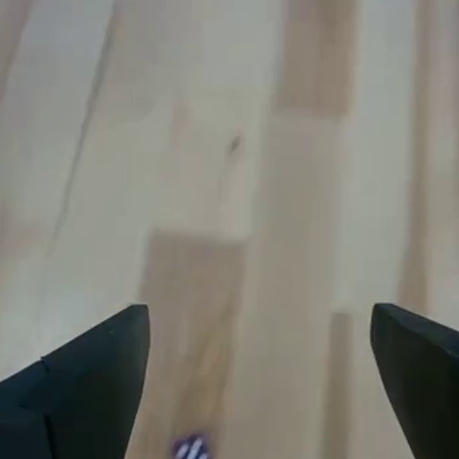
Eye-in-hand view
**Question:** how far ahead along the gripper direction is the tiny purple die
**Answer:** 4.6 cm

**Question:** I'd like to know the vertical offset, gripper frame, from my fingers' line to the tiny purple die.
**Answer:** Down 9.1 cm

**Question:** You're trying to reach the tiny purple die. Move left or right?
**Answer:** Left

